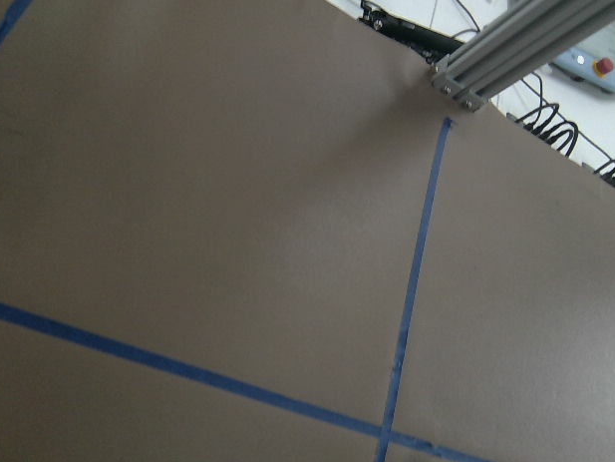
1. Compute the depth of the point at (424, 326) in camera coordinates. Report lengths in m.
~0.436 m
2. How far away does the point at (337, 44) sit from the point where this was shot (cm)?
~48.2 cm
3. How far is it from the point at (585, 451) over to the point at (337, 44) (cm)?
~50.2 cm
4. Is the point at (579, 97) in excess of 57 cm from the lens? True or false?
True
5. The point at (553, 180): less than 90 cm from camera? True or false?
True
